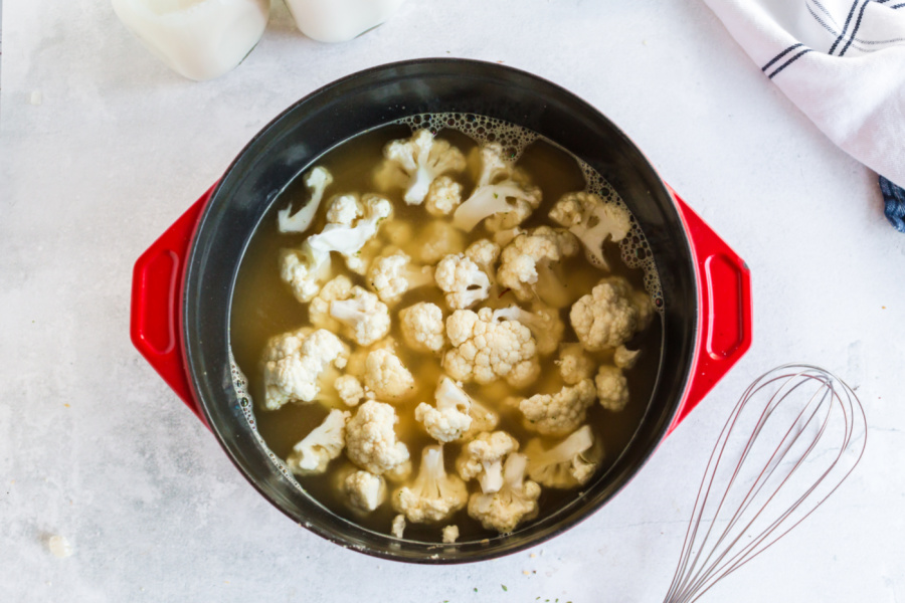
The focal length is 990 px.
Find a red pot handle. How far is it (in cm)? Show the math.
Location: (716, 310)
Endpoints: (674, 428), (716, 233)
Size in pixels = √((716 - 674)² + (428 - 233)²) = 199 px
True size ≈ 10.3 cm
Depth = focal length × true size / size in pixels = 990 × 10.3 / 199 = 51.2 cm
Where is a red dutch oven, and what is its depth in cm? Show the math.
Location: (367, 105)
Endpoints: (136, 280), (744, 270)
Size in pixels = √((744 - 136)² + (280 - 270)²) = 608 px
True size ≈ 32.3 cm
Depth = focal length × true size / size in pixels = 990 × 32.3 / 608 = 52.6 cm
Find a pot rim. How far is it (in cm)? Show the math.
Location: (439, 548)
Endpoints: (222, 178), (628, 479)
Size in pixels = √((628 - 222)² + (479 - 178)²) = 505 px
True size ≈ 25.4 cm
Depth = focal length × true size / size in pixels = 990 × 25.4 / 505 = 49.8 cm
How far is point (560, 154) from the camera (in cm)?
57.0
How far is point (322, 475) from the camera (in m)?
0.55
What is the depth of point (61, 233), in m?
0.58
